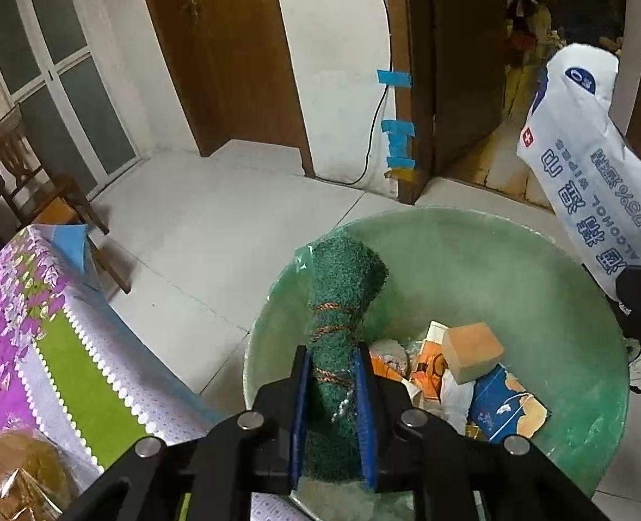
**Question:** How far does the camera sit from point <217, 212> in mm? Format: JSON
**Answer:** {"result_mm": 1524}

**Question:** Could you estimate how far point <495, 141> is from the camera in mm? Format: JSON
**Answer:** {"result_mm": 1602}

**Question:** Which one is closer up, the round green plastic bin seen at <574, 298> or point <359, 415>? Format: JSON
**Answer:** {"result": "point <359, 415>"}

**Question:** Tell me the distance between the round green plastic bin seen at <574, 298> and point <450, 14>. Report lengths in mm. Format: JSON
**Answer:** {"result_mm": 1287}

**Question:** Between point <160, 123> and point <435, 90>, what's the distance in mm? Format: JSON
**Answer:** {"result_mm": 1794}

**Question:** Which is nearest the camera out of point <73, 402> and point <450, 14>? Format: JSON
**Answer:** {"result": "point <73, 402>"}

**Question:** How far off is point <435, 90> from whoever took this picture in mm? Format: JSON
**Answer:** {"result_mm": 1115}

**Question:** What's the z-distance of point <160, 123> from the camera in mm? Format: JSON
**Answer:** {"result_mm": 1985}

